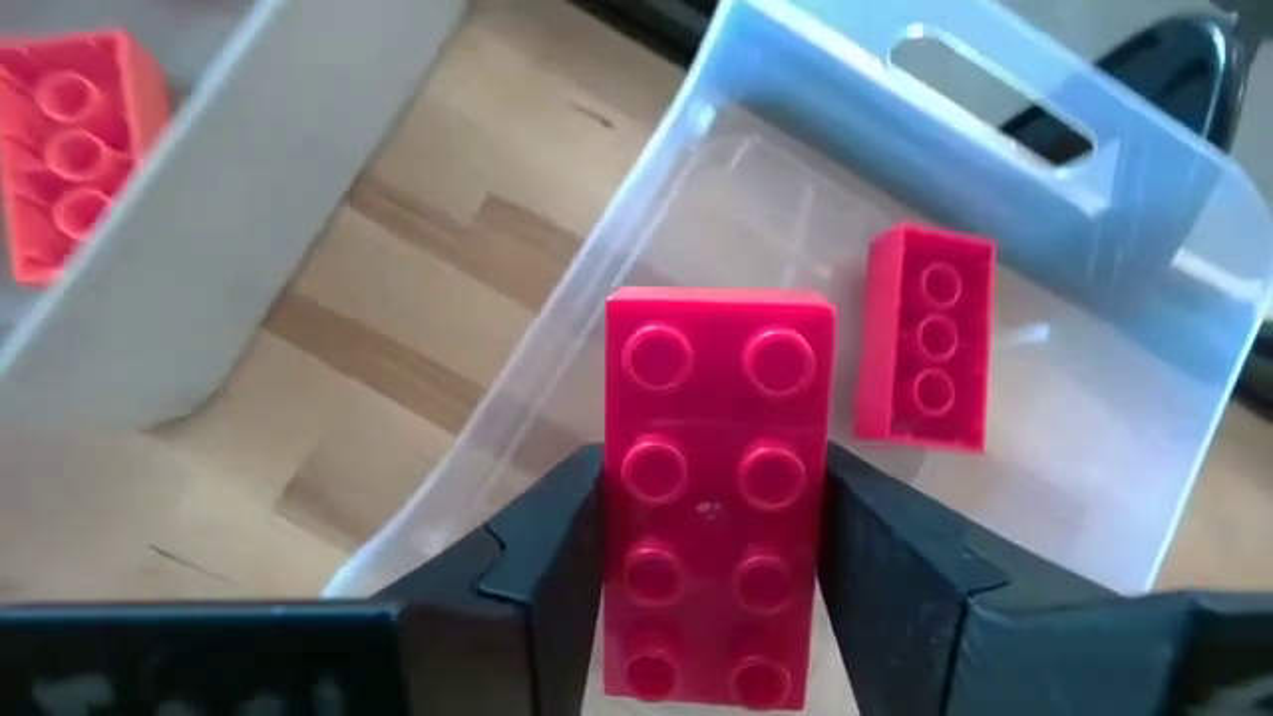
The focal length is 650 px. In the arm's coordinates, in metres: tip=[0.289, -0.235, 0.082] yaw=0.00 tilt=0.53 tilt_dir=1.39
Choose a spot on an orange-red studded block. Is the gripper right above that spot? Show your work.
Orange-red studded block: at (82, 80)
Going straight down, the gripper lands at: (710, 468)
Gap right in the image ≈ -0.152 m
Gap up in the image ≈ 0.098 m
Image right, in the arm's axes = (cos(yaw), sin(yaw)) = (cos(0.00), sin(0.00)) = (1.000, 0.000)
Image up, in the arm's axes = (-sin(yaw), cos(yaw)) = (0.000, 1.000)
Move = gap right * image right + gap up * image up = -0.152 * (1.000, 0.000) + 0.098 * (0.000, 1.000) = (-0.152, 0.098) m
Target = tip + move = (0.289, -0.235) + (-0.152, 0.098) = (0.137, -0.137) m
Length of the move = sqrt((-0.152)^2 + 0.098^2) = 0.181 m
Lined up (within 0.02 m)? 0.181 >= 0.02, so no
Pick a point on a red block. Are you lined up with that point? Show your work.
Red block: at (929, 265)
Going straight down, the gripper lands at: (710, 468)
Gap right in the image ≈ 0.082 m
Gap up in the image ≈ 0.059 m
Image right, in the arm's axes = (cos(yaw), sin(yaw)) = (cos(0.00), sin(0.00)) = (1.000, 0.000)
Image up, in the arm's axes = (-sin(yaw), cos(yaw)) = (0.000, 1.000)
Move = gap right * image right + gap up * image up = 0.082 * (1.000, 0.000) + 0.059 * (0.000, 1.000) = (0.082, 0.059) m
Target = tip + move = (0.289, -0.235) + (0.082, 0.059) = (0.371, -0.176) m
Length of the move = sqrt(0.082^2 + 0.059^2) = 0.101 m
Lined up (within 0.02 m)? 0.101 >= 0.02, so no
